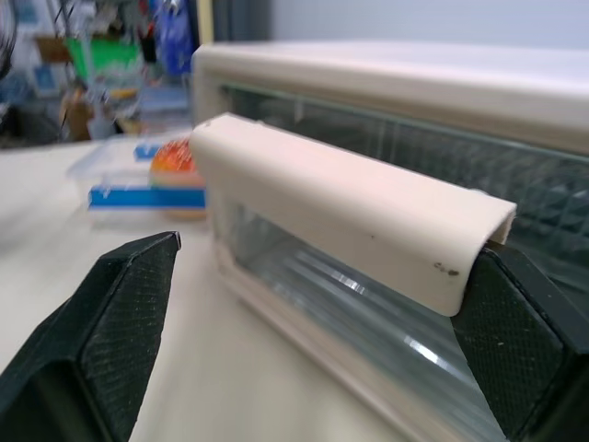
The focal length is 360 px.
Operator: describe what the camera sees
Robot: Two dark textured gripper fingers are at a cream-colored flap or handle on the front of a cream, clear-fronted appliance or case, with a blurry cluttered workspace behind it.
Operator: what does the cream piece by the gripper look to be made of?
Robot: Plastic or painted metal
Operator: Of point x=306, y=225 and point x=213, y=110, which one is farther from the camera?
Robot: Point x=213, y=110.
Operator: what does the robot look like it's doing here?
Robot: It seems to be opening or closing the clear-fronted case.
Operator: Need the closer of point x=578, y=384 and the point at x=340, y=207 to the camera.
Robot: I'd say point x=578, y=384.
Operator: Does the gap between the lens and point x=162, y=245 exceed 4.3 centimeters? Return a boolean.
Robot: true
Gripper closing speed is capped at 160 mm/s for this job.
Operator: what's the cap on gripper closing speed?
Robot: 160 mm/s
Operator: distance between the point at x=340, y=207 and point x=404, y=403? (in centimetres) A rough figure will do.
Robot: Approximately 14 centimeters.
